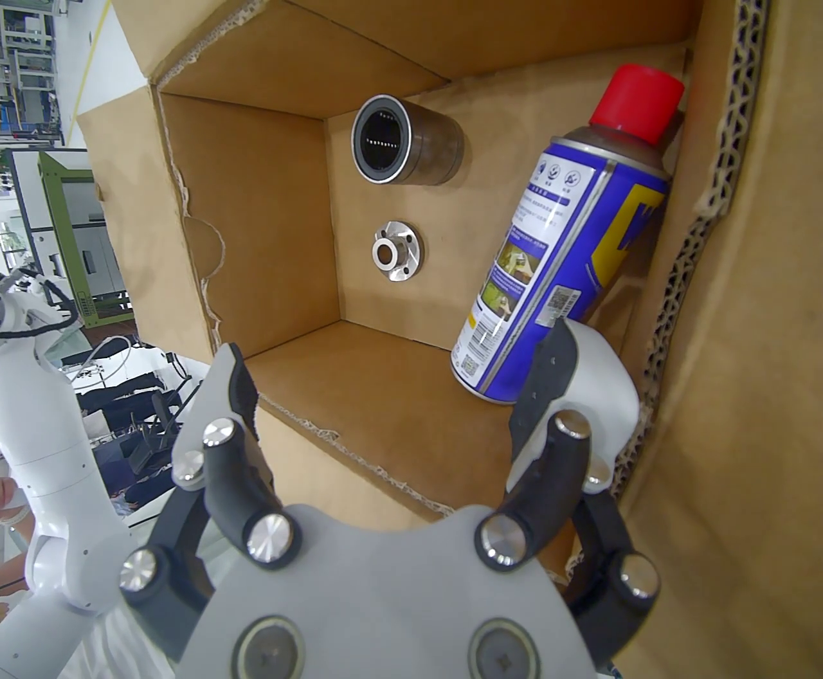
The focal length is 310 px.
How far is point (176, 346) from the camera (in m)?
0.252
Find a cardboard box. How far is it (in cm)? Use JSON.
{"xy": [244, 218], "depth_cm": 23.0}
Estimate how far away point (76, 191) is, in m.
1.185
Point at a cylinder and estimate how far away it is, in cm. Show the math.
Position in the image: (429, 147)
Edge pixels: (351, 138), (463, 141)
Apparent size = √((463 - 351)² + (141 - 138)²) = 112 px
Physical size ≈ 7.0 cm
Distance = focal length · physical size / apparent size = 310 · 7.0 / 112 = 19.4 cm
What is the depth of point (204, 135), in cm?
19.7
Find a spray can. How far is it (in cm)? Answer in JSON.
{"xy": [598, 182], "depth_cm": 11.9}
